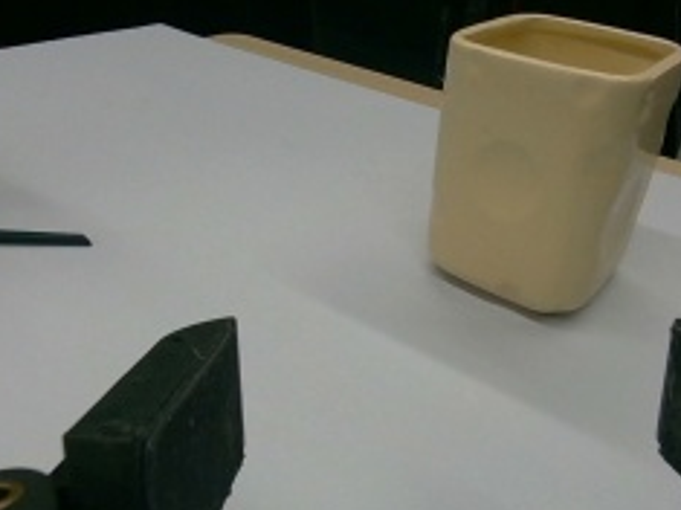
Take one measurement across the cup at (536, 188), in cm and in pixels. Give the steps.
Actual size ~ 13.4 cm
Edge pixels: (510, 302), (575, 20)
Apparent size = sqrt((575 - 510)**2 + (302 - 20)**2) = 289 px
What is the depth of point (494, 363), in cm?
26.3
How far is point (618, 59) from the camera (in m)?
0.285
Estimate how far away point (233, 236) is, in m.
0.328
